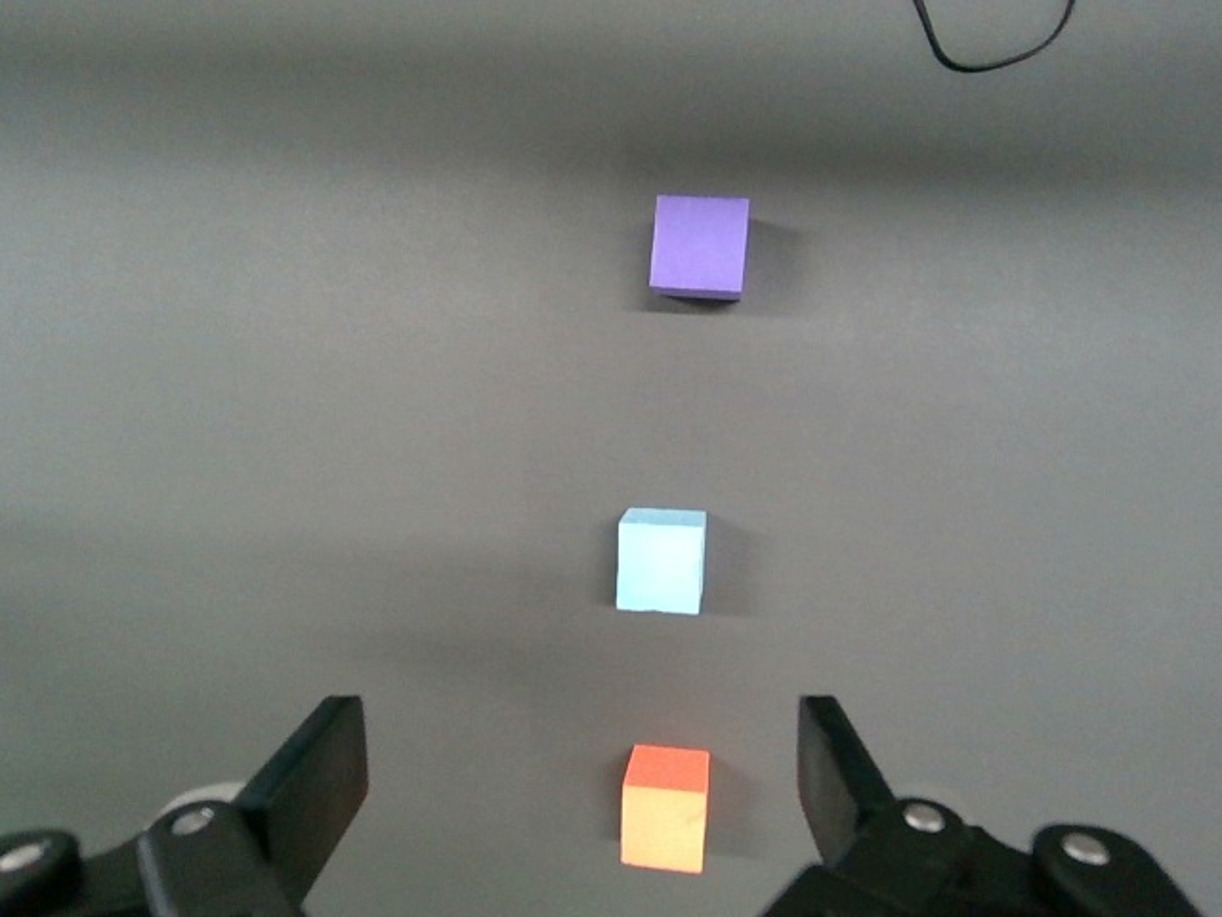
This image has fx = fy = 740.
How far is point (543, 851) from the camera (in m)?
0.624
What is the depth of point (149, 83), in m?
0.600
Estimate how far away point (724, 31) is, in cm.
52.4
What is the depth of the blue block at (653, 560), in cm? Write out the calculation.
Real span ≈ 5.7 cm
Edges: (619, 558), (703, 563)
Span in pixels = √((703 - 619)² + (563 - 558)²) = 84 px
Depth = focal length × real span / span in pixels = 740 × 5.7 / 84 = 50.2 cm
